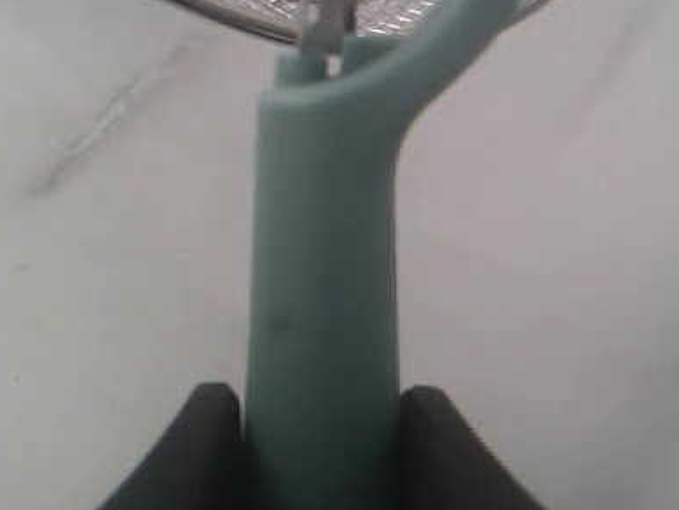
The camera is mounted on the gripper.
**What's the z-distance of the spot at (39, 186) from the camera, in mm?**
about 303 millimetres

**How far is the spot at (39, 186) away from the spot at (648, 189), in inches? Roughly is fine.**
about 9 inches

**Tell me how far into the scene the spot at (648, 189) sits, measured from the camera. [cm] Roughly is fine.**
about 34 centimetres

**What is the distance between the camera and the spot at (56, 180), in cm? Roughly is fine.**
about 30 centimetres

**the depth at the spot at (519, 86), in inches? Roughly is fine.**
about 13 inches

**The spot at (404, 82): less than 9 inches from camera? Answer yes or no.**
yes

